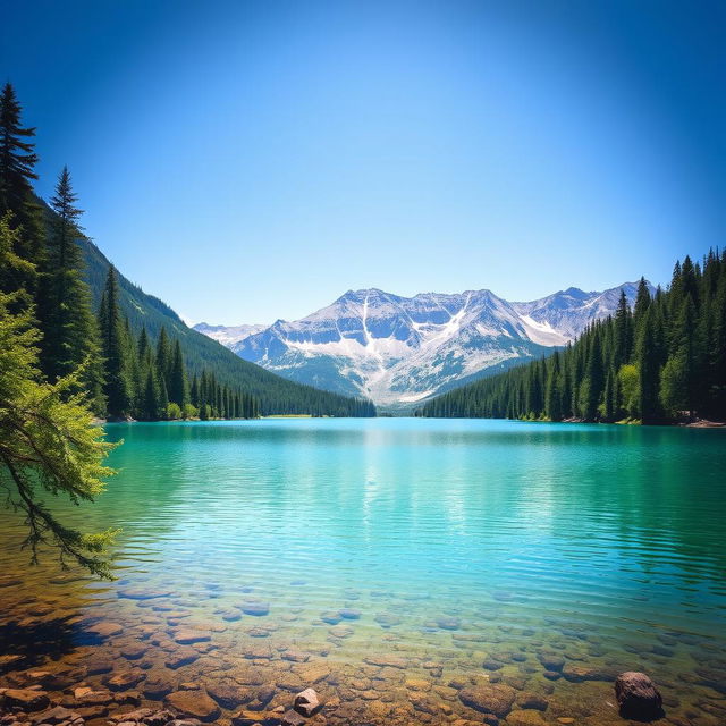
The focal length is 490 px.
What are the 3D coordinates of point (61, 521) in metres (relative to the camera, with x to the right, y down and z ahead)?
(-12.84, 6.75, 21.06)

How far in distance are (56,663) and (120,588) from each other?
4409 mm

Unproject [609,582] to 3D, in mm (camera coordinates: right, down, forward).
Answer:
(7291, 6486, 14594)

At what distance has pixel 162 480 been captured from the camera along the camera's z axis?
35.3 m

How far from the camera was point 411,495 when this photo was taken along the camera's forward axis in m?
31.2

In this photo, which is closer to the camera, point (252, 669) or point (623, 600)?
point (252, 669)

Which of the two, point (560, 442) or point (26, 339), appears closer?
point (26, 339)

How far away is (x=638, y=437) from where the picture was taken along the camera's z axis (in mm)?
76562

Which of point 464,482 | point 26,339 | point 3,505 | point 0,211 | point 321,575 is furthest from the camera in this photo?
point 0,211

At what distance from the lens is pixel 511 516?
24406 millimetres

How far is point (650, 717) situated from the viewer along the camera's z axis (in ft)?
24.8

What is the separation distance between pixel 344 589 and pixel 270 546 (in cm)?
560

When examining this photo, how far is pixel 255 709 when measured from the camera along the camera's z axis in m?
7.73

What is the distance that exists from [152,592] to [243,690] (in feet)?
19.6

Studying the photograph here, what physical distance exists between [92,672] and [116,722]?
2.08m

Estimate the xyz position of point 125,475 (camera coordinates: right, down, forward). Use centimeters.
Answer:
(-1770, 841, 3678)

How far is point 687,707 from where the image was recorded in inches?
309

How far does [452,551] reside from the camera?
59.5ft

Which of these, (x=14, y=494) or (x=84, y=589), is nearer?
(x=84, y=589)

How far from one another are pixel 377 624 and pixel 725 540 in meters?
15.5

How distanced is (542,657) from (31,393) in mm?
11264

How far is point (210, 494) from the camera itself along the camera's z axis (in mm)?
30172

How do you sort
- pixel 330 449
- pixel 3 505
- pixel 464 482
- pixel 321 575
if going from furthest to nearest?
pixel 330 449 → pixel 464 482 → pixel 3 505 → pixel 321 575
